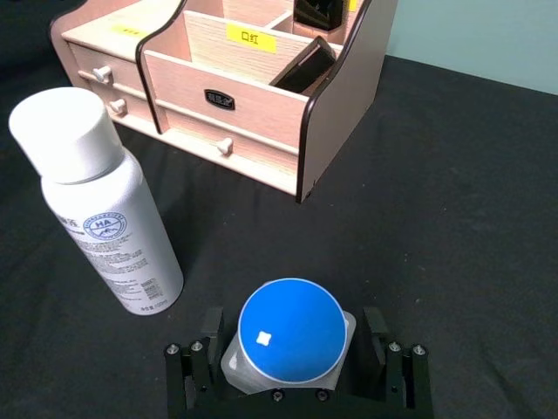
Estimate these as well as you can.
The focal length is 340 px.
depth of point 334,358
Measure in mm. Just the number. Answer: 143
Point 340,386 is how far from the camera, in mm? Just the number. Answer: 206
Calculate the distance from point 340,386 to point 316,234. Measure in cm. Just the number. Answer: 11.2
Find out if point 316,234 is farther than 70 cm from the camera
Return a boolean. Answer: False
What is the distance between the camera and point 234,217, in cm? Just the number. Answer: 28.8
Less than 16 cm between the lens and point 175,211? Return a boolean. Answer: False
